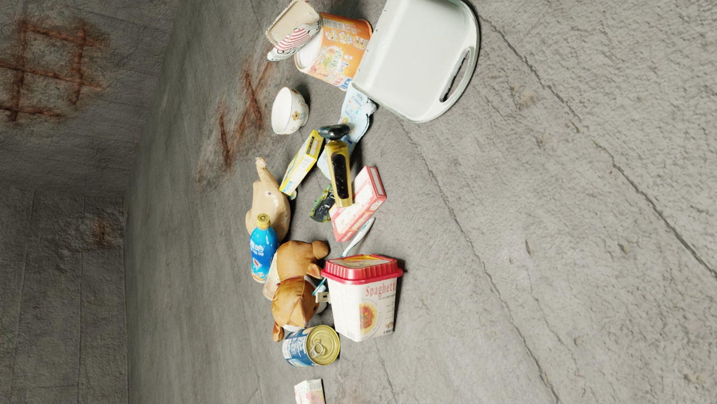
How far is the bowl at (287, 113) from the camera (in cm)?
123.3
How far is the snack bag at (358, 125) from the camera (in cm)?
103.7
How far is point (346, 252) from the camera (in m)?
0.955
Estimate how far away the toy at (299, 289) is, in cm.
105.1
